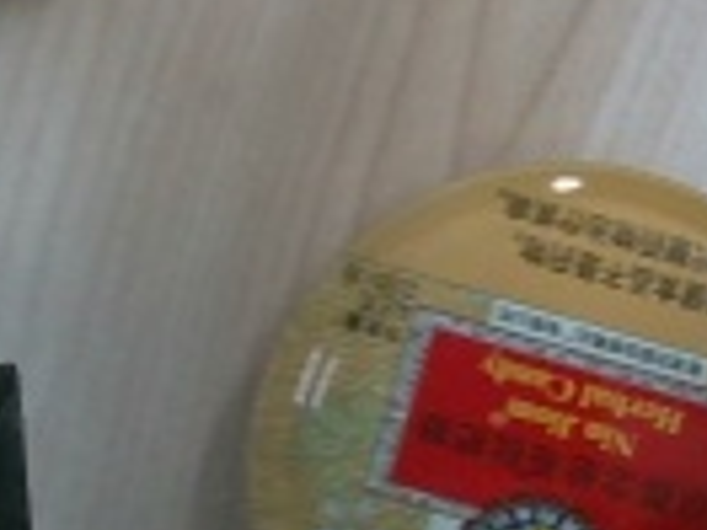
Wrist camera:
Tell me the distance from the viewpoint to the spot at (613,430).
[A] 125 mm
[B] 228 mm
[A] 125 mm
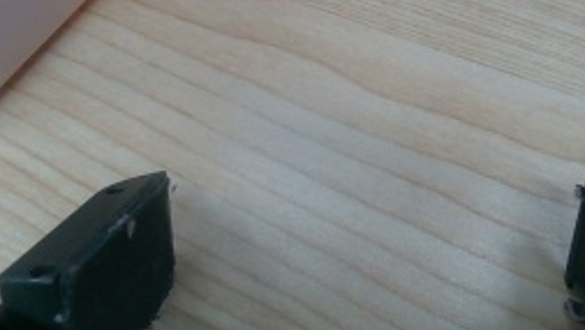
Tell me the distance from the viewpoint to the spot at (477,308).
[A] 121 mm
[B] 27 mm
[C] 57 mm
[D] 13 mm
[A] 121 mm
